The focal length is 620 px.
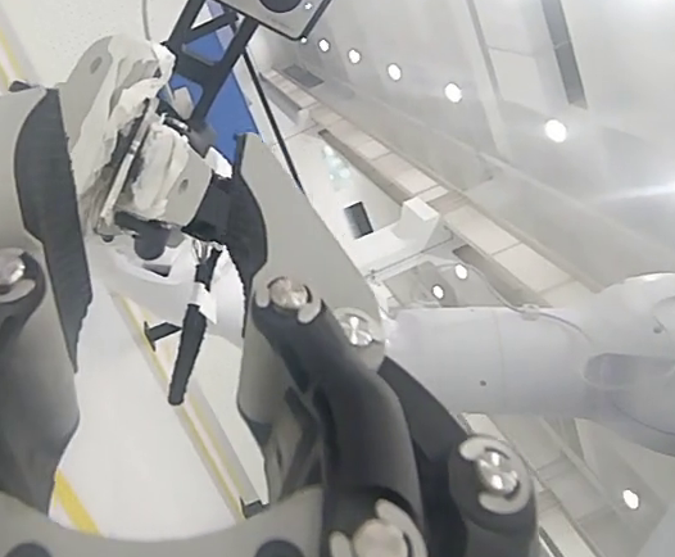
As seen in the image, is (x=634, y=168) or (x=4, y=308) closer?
(x=4, y=308)

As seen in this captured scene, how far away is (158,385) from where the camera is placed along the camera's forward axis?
3.46 m

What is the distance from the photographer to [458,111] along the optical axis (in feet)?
22.21

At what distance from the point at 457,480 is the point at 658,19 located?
5.32 m

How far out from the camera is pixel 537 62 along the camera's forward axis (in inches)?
221.94

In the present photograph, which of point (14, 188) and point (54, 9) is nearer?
point (14, 188)

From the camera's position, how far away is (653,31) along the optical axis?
15.253 ft

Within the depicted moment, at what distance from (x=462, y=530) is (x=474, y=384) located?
51.9 centimetres

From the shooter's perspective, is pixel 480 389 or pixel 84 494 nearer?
pixel 480 389

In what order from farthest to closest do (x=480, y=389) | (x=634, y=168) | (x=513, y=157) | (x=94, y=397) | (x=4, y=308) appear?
(x=513, y=157) > (x=634, y=168) > (x=94, y=397) > (x=480, y=389) > (x=4, y=308)

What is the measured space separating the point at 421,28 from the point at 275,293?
7.02 m

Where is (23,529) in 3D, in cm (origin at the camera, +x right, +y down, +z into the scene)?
(-3.4, 2.8, 6.7)

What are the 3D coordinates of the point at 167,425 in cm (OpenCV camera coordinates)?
(-88.8, 78.6, 332.5)

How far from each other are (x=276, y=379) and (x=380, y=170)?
7.18 meters

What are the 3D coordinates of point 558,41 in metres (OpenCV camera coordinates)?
(1.847, -1.964, 5.382)

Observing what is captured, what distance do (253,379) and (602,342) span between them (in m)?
0.53

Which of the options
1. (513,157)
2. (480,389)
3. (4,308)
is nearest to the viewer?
(4,308)

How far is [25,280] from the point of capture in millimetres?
80

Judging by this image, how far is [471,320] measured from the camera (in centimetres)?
60.4

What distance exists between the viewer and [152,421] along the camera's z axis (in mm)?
3072

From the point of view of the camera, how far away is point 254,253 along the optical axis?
105mm

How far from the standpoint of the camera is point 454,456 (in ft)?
0.28

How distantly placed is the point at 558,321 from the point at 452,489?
1.767 ft
